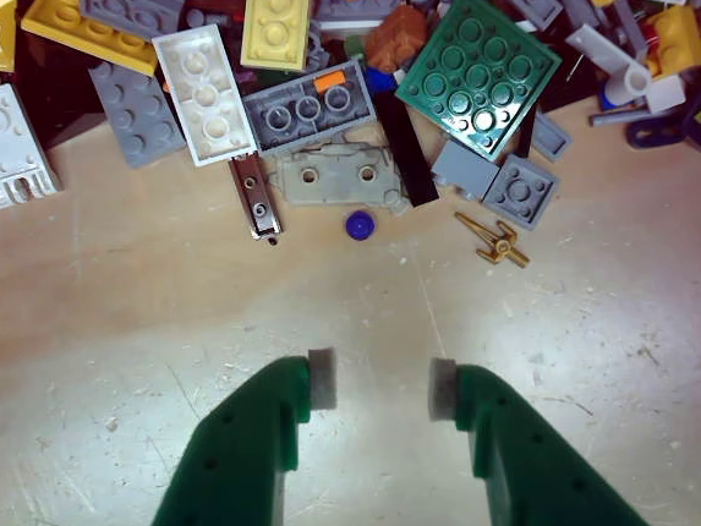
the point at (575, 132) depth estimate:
11.9 cm
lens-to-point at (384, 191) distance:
11.3 cm
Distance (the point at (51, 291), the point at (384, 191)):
9.3 cm
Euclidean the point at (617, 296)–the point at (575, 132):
4.8 cm
